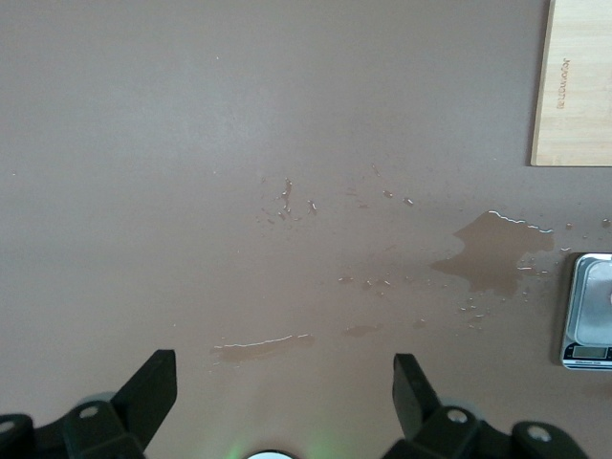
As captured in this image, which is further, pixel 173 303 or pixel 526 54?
pixel 173 303

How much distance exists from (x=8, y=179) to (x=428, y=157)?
2.301ft

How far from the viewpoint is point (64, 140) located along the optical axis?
60.6cm

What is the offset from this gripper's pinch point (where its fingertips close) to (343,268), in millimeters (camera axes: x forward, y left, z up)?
(465, -69, 4)

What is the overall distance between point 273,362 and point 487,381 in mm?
385

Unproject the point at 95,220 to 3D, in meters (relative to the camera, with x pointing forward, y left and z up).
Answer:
(0.631, 0.367, 0.023)

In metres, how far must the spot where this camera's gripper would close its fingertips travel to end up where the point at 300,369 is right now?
0.54

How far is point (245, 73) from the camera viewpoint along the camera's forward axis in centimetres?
57.4

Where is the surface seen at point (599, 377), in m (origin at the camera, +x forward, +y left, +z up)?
(0.646, -0.509, -0.252)

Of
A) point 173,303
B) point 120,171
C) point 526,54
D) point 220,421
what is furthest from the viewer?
point 220,421

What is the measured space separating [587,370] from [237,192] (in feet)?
2.23

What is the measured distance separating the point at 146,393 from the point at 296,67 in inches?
21.41

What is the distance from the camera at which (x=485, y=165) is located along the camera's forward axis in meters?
0.58

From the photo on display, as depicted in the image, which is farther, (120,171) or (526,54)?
(120,171)

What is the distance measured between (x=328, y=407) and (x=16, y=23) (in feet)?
2.69

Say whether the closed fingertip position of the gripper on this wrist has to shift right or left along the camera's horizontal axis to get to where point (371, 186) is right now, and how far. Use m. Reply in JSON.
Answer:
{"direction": "right", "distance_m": 0.111}

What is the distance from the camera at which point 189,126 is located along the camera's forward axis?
0.59m

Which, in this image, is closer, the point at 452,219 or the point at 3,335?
the point at 452,219

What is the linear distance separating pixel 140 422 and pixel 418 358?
610 millimetres

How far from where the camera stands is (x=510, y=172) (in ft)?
1.92

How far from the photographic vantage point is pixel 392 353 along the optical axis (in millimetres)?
655

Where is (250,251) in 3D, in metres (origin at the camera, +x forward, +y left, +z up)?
(0.630, 0.100, -0.031)

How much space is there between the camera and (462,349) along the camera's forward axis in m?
0.65

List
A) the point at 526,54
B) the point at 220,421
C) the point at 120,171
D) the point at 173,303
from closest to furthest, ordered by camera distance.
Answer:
the point at 526,54 < the point at 120,171 < the point at 173,303 < the point at 220,421

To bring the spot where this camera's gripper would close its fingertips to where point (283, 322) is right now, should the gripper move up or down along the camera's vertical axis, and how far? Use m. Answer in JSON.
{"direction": "down", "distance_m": 0.095}

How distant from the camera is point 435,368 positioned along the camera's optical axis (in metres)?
0.66

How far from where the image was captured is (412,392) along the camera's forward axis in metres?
0.12
